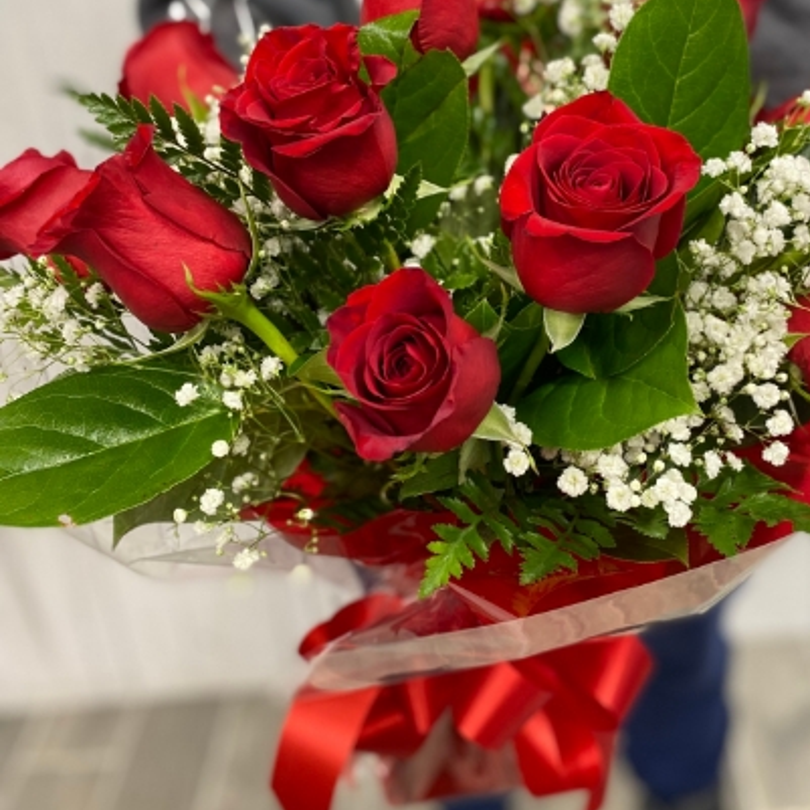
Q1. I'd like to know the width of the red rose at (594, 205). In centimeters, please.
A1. Approximately 5.8 cm

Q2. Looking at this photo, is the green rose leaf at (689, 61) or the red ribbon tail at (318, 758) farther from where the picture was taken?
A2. The red ribbon tail

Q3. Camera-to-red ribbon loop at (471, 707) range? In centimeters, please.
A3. Approximately 63.5 cm

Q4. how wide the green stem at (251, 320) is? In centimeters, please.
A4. Approximately 0.6 cm

